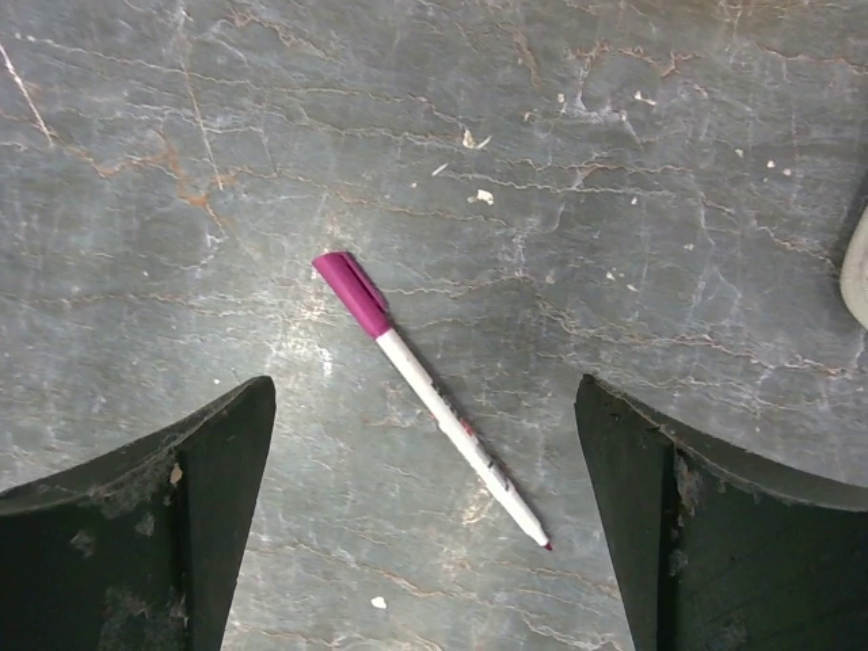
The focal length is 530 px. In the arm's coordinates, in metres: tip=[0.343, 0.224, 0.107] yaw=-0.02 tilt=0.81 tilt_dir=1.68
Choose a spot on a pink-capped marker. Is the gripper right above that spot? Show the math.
Pink-capped marker: at (342, 271)
Where the gripper would land: (451, 348)
Offset right in the picture ≈ -0.048 m
Offset up in the picture ≈ 0.036 m
Picture right, in the arm's axes = (cos(yaw), sin(yaw)) = (cos(-0.02), sin(-0.02)) = (1.000, -0.020)
Picture up, in the arm's axes = (-sin(yaw), cos(yaw)) = (0.020, 1.000)
Move = offset right × picture right + offset up × picture up = -0.048 × (1.000, -0.020) + 0.036 × (0.020, 1.000) = (-0.047, 0.037) m
Goal = tip + move = (0.343, 0.224) + (-0.047, 0.037) = (0.296, 0.261) m
Distance to move = √((-0.047)² + 0.037²) = 0.060 m
Lined up (within 0.02 m)? 0.060 ≥ 0.02, so no
